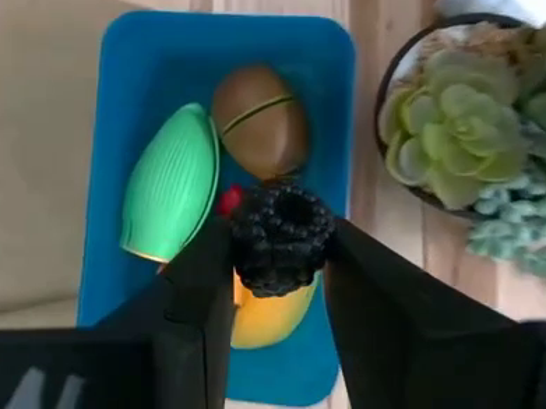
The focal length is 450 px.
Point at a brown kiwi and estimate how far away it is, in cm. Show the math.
Pixel: (261, 122)
Edges: (239, 68), (282, 173)
Size in pixels = √((282 − 239)² + (173 − 68)²) = 113 px
Physical size ≈ 6.1 cm
Depth = focal length × physical size ÷ size in pixels = 450 × 6.1 ÷ 113 = 24.3 cm
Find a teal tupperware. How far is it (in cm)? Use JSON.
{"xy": [138, 67], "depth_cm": 25.6}
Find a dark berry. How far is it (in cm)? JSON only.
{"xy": [277, 239], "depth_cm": 9.4}
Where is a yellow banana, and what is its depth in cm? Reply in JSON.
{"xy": [266, 317], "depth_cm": 23.8}
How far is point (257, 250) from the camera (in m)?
0.09
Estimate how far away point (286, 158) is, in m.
0.24
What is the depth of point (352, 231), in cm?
9.7
